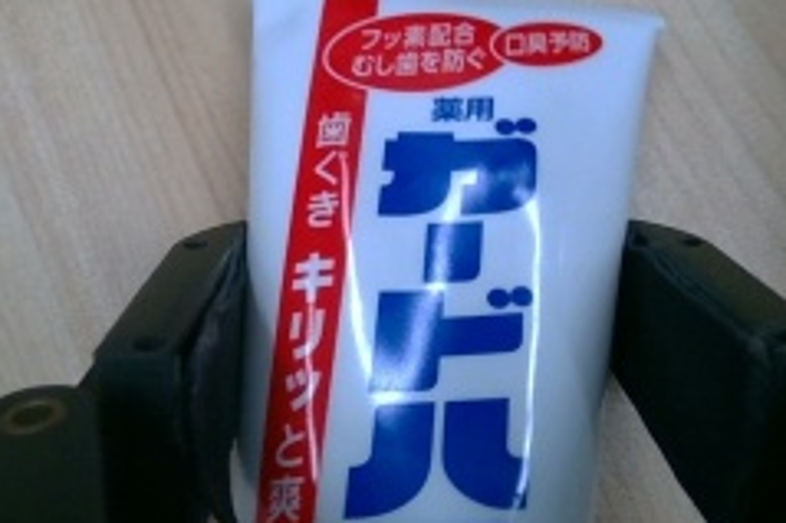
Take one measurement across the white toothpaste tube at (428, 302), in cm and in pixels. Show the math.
Actual size ~ 4.2 cm
Endpoints: (255, 294), (610, 311)
Size in the image = sqrt((610 - 255)**2 + (311 - 294)**2) = 355 px
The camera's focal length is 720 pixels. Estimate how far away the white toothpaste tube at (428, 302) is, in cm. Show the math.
Distance from the camera = focal length * actual size / size in the image = 720 * 4.2 / 355 = 8.5 cm
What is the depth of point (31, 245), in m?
0.109
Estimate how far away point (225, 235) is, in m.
0.088
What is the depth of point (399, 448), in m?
0.078
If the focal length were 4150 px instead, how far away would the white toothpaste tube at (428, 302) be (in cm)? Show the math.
Distance from the camera = focal length * actual size / size in the image = 4150 * 4.2 / 355 = 49.1 cm
